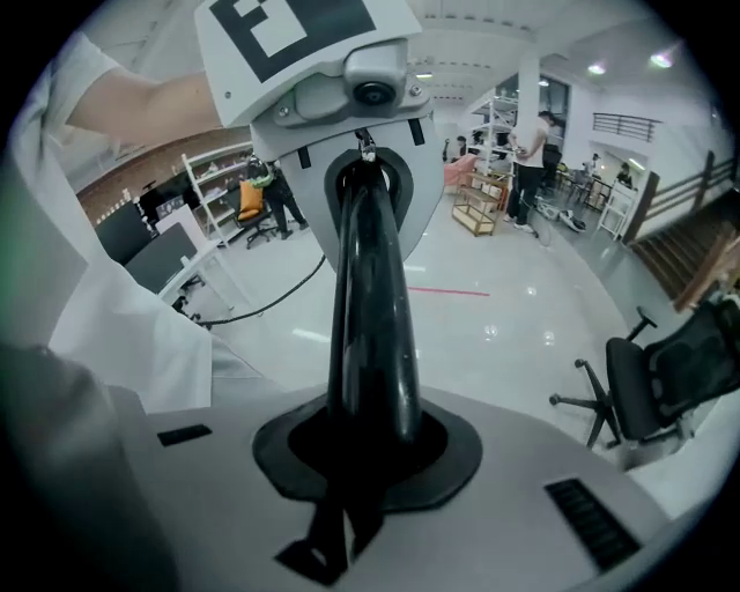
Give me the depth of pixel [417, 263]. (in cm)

171.5 centimeters

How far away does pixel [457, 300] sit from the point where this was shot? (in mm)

1338 millimeters

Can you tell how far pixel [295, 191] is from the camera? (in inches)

3.8 inches

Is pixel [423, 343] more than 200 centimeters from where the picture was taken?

Nope

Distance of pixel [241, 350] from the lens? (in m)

1.162 meters

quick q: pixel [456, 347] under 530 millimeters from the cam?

Nope

